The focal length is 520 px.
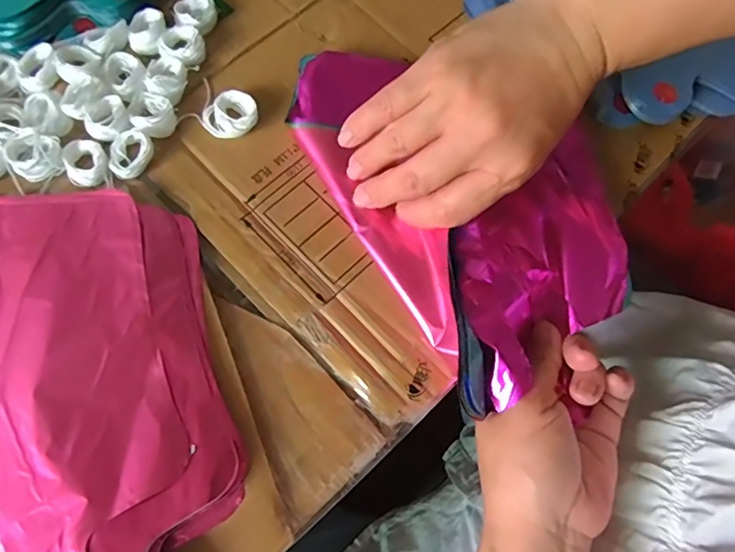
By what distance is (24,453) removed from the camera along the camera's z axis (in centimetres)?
25.1

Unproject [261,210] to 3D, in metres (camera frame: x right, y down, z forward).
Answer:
(-0.064, -0.040, 0.316)

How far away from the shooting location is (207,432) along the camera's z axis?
10.37 inches

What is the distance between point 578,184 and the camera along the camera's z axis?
0.313 meters

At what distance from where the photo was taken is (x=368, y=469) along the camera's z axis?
0.273 m

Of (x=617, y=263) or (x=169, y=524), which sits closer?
(x=169, y=524)

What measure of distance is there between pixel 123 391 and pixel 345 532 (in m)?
0.340

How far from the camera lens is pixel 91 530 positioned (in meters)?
0.237

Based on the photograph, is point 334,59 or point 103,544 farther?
point 334,59

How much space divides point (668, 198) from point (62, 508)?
1.834ft

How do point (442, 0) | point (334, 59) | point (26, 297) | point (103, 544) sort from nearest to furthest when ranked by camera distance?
point (103, 544) < point (26, 297) < point (334, 59) < point (442, 0)

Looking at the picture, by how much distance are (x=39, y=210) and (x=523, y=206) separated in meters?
0.281

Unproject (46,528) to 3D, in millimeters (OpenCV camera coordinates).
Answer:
(-146, 115, 238)

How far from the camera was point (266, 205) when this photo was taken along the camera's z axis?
1.041 feet

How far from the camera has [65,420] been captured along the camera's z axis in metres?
0.255

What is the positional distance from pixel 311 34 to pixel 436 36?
8.7cm

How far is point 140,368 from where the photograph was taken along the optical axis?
269 mm

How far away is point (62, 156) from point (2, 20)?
0.394ft

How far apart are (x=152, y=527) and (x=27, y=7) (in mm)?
335

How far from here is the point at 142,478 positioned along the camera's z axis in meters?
0.246

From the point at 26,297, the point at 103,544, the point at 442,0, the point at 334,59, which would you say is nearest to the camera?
the point at 103,544

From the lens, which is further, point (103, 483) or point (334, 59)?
point (334, 59)

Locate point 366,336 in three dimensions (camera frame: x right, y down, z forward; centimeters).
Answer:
(-0.1, 3.4, 29.4)
